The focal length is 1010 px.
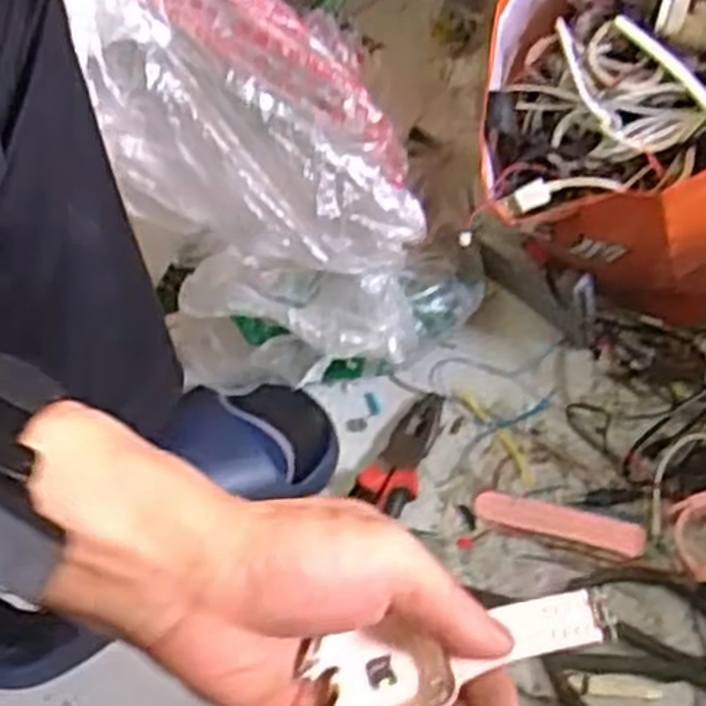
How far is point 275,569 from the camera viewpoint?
336 mm

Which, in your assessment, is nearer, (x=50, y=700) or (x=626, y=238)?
(x=626, y=238)

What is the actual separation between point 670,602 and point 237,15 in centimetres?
46.5

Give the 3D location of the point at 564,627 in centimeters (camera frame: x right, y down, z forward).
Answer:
(8.4, 10.9, 39.5)

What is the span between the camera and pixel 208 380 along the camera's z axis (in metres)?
0.676

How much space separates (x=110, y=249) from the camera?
0.543 m

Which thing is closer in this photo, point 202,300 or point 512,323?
point 202,300

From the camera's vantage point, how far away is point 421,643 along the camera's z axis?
38.3 centimetres

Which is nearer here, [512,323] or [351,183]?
[351,183]

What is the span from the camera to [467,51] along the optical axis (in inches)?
33.03

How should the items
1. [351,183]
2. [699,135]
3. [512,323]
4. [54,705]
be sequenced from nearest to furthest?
[351,183] < [699,135] < [54,705] < [512,323]

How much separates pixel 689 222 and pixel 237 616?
0.372 metres

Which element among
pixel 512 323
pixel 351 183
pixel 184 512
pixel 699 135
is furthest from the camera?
pixel 512 323

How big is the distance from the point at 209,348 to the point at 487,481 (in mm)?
217

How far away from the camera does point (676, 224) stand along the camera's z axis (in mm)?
576

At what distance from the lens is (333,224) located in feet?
1.845

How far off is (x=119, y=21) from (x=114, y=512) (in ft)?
0.991

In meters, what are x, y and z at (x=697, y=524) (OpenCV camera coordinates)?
(0.243, 0.120, 0.693)

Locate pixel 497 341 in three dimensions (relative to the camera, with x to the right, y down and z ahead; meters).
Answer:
(0.111, -0.009, 0.763)

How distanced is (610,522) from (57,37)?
46.6 centimetres

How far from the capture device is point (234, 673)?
0.351 metres

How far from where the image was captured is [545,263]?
69.8 cm

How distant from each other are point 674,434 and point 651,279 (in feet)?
0.382
